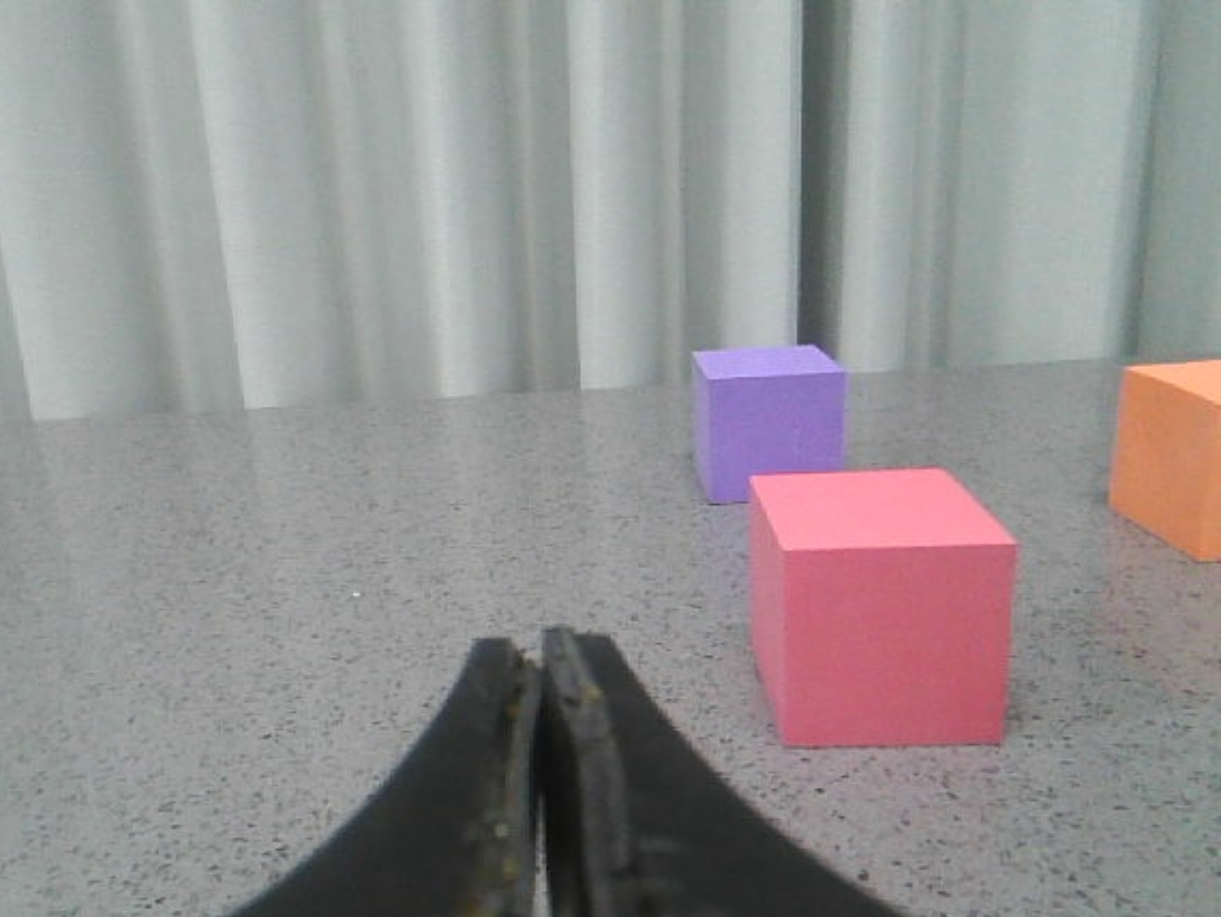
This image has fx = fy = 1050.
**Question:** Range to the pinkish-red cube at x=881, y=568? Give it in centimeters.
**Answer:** About 27.7 cm

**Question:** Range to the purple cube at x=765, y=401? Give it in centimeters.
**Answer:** About 47.0 cm

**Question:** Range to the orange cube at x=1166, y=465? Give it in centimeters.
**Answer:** About 41.1 cm

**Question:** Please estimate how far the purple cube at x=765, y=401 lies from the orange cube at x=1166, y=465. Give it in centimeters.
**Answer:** About 15.6 cm

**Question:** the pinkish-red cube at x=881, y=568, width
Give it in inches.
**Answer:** About 2.9 in

